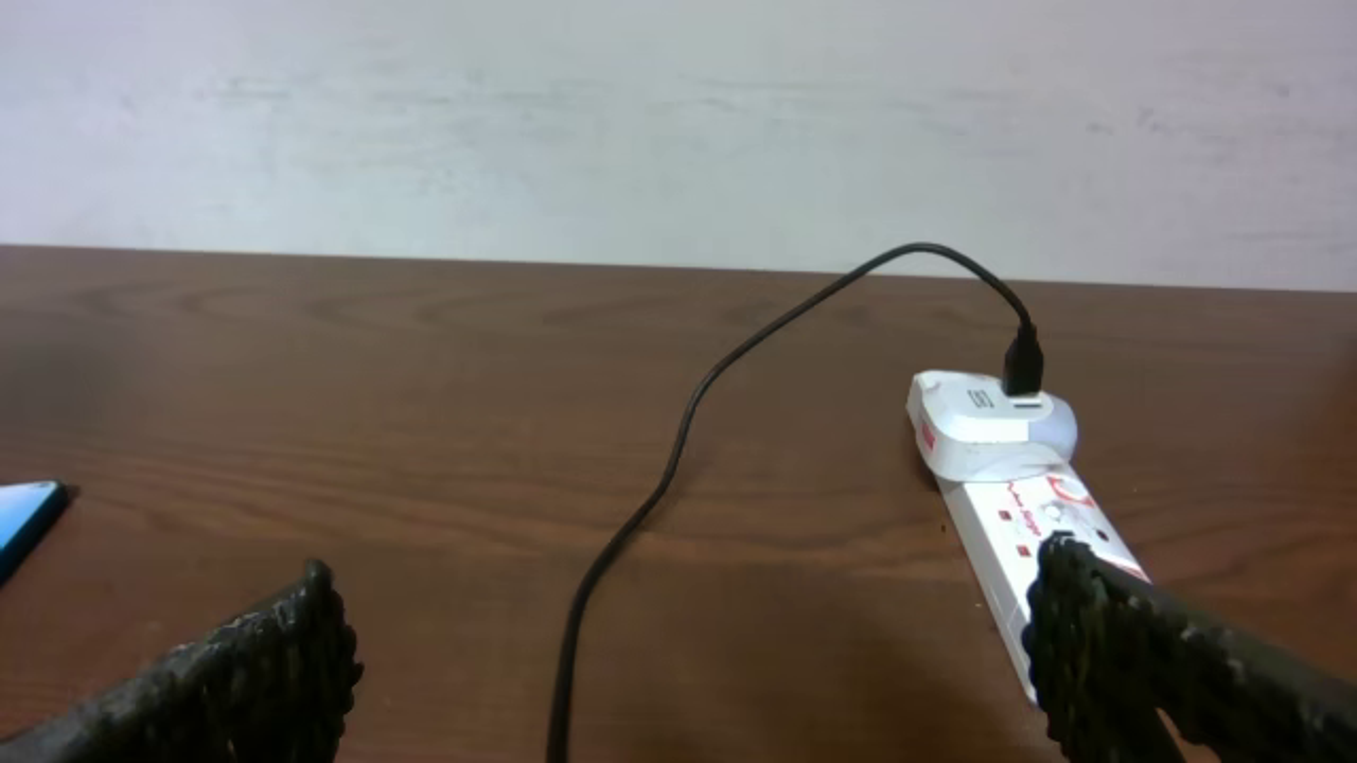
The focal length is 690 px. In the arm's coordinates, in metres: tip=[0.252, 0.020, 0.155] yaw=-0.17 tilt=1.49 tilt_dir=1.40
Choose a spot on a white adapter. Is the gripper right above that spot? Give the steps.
White adapter: at (997, 437)
Spot straight below the gripper: below the image
Offset right in the image ≈ 0.151 m
Offset up in the image ≈ 0.199 m
Image right, in the arm's axes = (cos(yaw), sin(yaw)) = (cos(-0.17), sin(-0.17)) = (0.986, -0.169)
Image up, in the arm's axes = (-sin(yaw), cos(yaw)) = (0.169, 0.986)
Move = offset right × image right + offset up × image up = 0.151 × (0.986, -0.169) + 0.199 × (0.169, 0.986) = (0.183, 0.171) m
Target = tip + move = (0.252, 0.020) + (0.183, 0.171) = (0.435, 0.191) m
Length of the move = √(0.183² + 0.171²) = 0.250 m
Lined up (within 0.02 m)? 0.250 ≥ 0.02, so no
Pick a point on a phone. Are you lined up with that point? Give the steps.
Phone: at (34, 501)
Spot straight below the gripper: below the image
Offset right in the image ≈ -0.315 m
Offset up in the image ≈ 0.197 m
Image right, in the arm's axes = (cos(yaw), sin(yaw)) = (cos(-0.17), sin(-0.17)) = (0.986, -0.169)
Image up, in the arm's axes = (-sin(yaw), cos(yaw)) = (0.169, 0.986)
Move = offset right × image right + offset up × image up = -0.315 × (0.986, -0.169) + 0.197 × (0.169, 0.986) = (-0.277, 0.247) m
Target = tip + move = (0.252, 0.020) + (-0.277, 0.247) = (-0.025, 0.267) m
Length of the move = √((-0.277)² + 0.247²) = 0.371 m
Lined up (within 0.02 m)? 0.371 ≥ 0.02, so no
